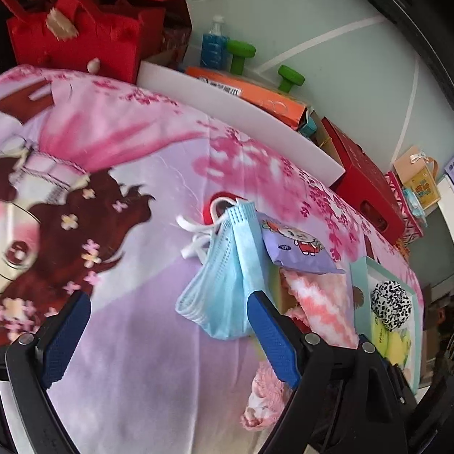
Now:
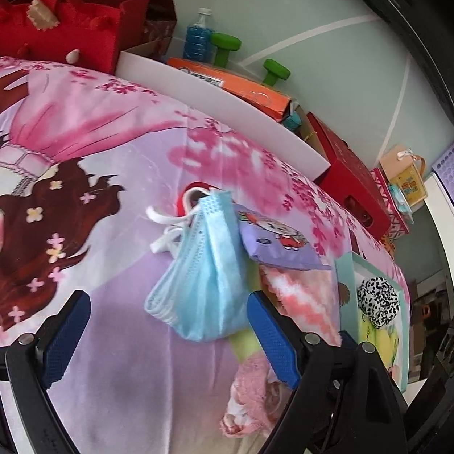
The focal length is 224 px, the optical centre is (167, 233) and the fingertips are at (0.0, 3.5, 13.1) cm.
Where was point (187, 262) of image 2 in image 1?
[215, 267]
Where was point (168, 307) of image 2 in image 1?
[198, 308]
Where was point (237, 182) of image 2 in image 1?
[257, 190]
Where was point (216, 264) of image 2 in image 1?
[242, 268]
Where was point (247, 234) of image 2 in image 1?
[269, 240]
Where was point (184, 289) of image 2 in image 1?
[212, 291]
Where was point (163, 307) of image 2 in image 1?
[193, 308]
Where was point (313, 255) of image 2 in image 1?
[329, 260]
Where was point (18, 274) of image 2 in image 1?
[54, 278]
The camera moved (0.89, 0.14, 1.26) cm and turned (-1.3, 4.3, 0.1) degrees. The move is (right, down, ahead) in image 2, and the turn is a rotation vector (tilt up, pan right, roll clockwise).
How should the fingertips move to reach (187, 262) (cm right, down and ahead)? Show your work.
Same point in image 1: (215, 267)
Lens distortion: too large to triangulate
Depth ≈ 13.0 cm
Right of the camera = (x - centre x) * depth / focal length = (187 - 167) * 13.0 / 224 = 1.2 cm
Down from the camera = (y - centre y) * depth / focal length = (262 - 233) * 13.0 / 224 = 1.7 cm
From the fingertips = (right, down, depth) - fingertips = (1.2, 1.7, 13.0) - (0.0, 3.5, 13.1) = (1.2, -1.8, -0.1) cm
Between the fingers? maybe
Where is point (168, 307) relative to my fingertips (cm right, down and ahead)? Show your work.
Same point in image 1: (198, 308)
Lens distortion: too large to triangulate
Depth ≈ 12.3 cm
Right of the camera = (x - centre x) * depth / focal length = (168 - 167) * 12.3 / 224 = 0.1 cm
Down from the camera = (y - centre y) * depth / focal length = (307 - 233) * 12.3 / 224 = 4.1 cm
From the fingertips = (right, down, depth) - fingertips = (0.1, 4.1, 12.3) - (0.0, 3.5, 13.1) = (0.1, 0.6, -0.8) cm
Between the fingers? yes
